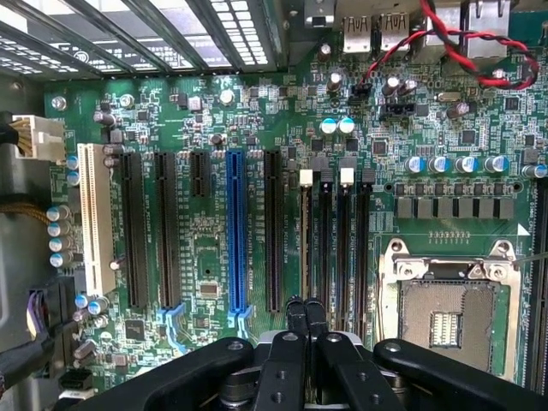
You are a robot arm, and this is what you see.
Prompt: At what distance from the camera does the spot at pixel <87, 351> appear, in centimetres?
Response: 20.6 cm

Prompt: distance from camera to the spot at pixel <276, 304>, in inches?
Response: 7.5 in

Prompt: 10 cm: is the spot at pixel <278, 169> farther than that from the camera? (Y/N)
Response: Y

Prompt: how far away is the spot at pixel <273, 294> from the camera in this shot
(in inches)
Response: 7.5 in

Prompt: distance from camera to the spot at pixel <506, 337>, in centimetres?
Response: 18.5 cm

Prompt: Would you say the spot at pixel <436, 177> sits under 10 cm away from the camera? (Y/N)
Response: N

